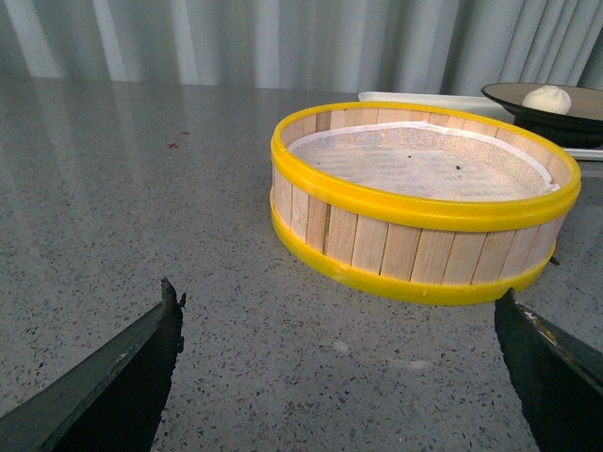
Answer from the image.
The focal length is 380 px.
1. Along the gripper's pointing direction, would the steamer basket near x=399, y=247 lie beyond a 1.5 inches advance? True or false?
True
2. In the approach direction, what's the distance between the fingertips and the plate near x=577, y=129? Reply in plain English.
In the gripper's forward direction, the gap from the tips to the plate near x=577, y=129 measures 12.6 inches.
3. How far left/right must the TCP travel to sit in line with the plate near x=577, y=129? Reply in plain English.
To be in line with the plate near x=577, y=129, the fingertips should slide 11.3 inches right.
4. can u tell if the steamer basket near x=399, y=247 is left or right of gripper
Reply in plain English.
To center on the steamer basket near x=399, y=247, the arm must translate right.
